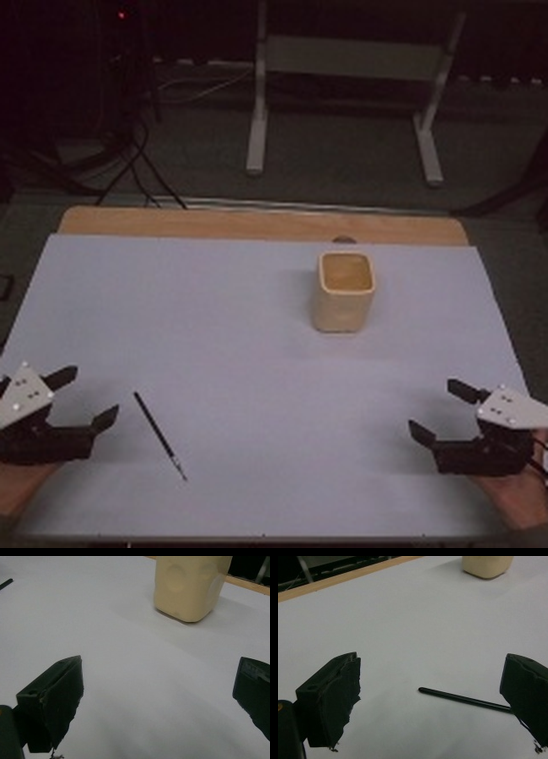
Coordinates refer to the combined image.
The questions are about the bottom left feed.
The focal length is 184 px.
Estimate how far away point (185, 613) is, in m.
0.256
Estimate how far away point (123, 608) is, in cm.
30.2
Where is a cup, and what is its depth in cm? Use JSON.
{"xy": [189, 585], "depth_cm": 22.9}
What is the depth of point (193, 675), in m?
0.203
